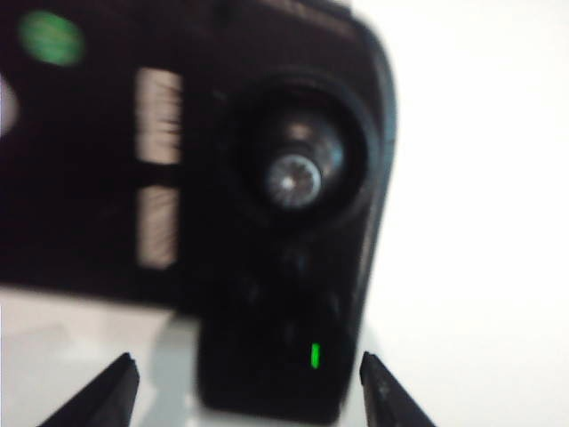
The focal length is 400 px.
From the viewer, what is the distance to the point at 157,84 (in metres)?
0.088

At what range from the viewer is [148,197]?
0.317 ft

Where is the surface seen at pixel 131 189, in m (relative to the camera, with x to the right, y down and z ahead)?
(-0.038, -0.005, 0.097)

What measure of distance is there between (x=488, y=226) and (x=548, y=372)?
0.204 feet

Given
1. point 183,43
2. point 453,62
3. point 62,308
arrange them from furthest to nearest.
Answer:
1. point 62,308
2. point 453,62
3. point 183,43

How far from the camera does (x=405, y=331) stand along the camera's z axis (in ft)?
0.461

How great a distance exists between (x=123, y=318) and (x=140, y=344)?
0.012 metres

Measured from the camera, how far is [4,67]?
8.9 cm

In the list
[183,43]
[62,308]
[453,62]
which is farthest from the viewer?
[62,308]

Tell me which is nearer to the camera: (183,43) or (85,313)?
(183,43)

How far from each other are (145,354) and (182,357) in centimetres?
1.4

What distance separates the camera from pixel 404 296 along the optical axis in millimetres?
136

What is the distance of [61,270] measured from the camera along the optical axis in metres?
0.105

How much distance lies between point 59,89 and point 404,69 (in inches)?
3.39

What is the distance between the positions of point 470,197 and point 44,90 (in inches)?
4.59

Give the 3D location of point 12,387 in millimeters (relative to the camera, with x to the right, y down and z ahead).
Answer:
(-109, 69, 158)

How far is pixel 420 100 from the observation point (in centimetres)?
11.4

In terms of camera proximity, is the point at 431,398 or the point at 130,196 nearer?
the point at 130,196

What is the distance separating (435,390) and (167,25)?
0.474ft

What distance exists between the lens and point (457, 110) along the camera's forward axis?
0.115 meters

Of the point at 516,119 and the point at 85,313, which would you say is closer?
the point at 516,119

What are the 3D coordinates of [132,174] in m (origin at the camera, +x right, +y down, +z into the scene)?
(-0.037, -0.009, 0.095)

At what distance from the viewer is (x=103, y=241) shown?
10.2cm
